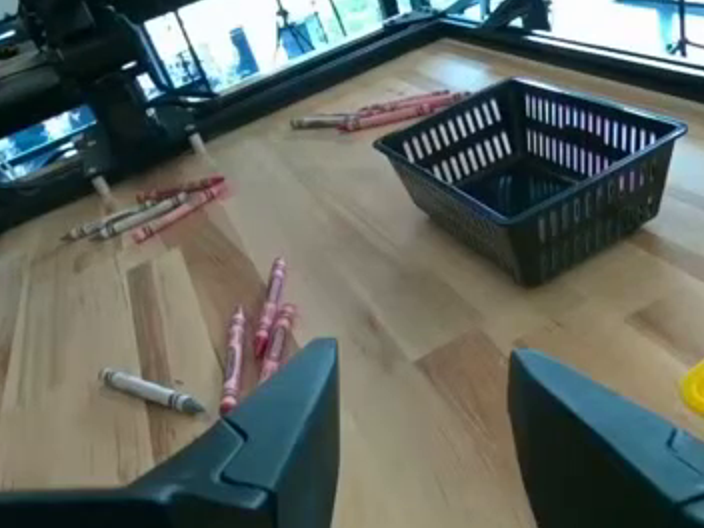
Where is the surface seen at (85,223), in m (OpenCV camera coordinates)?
(-0.252, -0.039, 0.624)

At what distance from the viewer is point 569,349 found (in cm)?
29.1

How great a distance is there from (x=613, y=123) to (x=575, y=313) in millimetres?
120

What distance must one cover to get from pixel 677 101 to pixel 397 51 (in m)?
0.375

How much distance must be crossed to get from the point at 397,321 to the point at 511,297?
2.43 inches

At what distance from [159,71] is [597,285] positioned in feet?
1.981

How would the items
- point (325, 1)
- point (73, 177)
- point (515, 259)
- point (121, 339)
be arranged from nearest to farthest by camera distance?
1. point (515, 259)
2. point (121, 339)
3. point (73, 177)
4. point (325, 1)

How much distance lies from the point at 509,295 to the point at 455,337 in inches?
1.52

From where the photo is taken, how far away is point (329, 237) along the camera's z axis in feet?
1.477

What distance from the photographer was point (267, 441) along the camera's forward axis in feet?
0.232

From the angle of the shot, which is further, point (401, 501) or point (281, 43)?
point (281, 43)

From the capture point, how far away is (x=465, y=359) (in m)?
0.308

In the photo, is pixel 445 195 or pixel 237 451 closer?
pixel 237 451

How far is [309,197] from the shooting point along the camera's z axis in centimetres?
51.3

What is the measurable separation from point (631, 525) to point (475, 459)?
0.202 m

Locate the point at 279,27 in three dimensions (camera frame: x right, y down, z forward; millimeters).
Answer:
(-399, -1311, 3597)

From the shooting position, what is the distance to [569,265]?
32.9 centimetres

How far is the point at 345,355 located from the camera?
34.0cm

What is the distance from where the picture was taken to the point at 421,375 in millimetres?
309

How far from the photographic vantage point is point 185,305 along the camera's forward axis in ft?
1.425

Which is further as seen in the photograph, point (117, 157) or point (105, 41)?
point (117, 157)

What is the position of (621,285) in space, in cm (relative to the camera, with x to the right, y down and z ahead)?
(13.3, 1.0, 31.4)

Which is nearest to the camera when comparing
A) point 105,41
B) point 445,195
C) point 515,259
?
point 515,259
